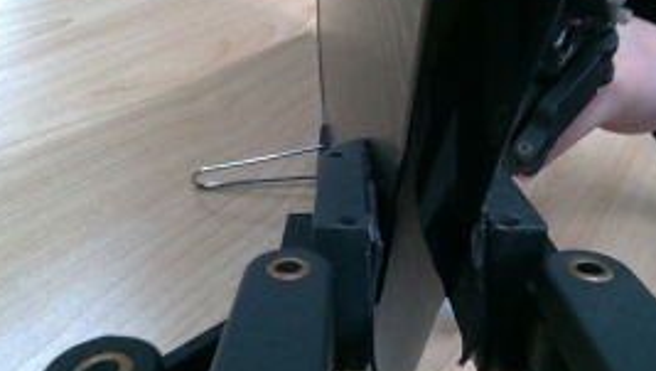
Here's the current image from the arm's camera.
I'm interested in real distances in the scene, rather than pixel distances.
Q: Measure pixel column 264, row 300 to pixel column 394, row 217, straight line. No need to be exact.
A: About 3 cm.
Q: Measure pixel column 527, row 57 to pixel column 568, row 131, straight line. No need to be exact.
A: About 19 cm.
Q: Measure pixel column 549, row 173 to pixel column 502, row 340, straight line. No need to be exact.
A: About 34 cm.
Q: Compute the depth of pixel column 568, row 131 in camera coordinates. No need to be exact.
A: About 23 cm.
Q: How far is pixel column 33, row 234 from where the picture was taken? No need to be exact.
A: About 24 cm.
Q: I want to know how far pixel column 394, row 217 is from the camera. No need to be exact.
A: About 8 cm.
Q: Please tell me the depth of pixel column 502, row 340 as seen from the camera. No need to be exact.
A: About 8 cm.
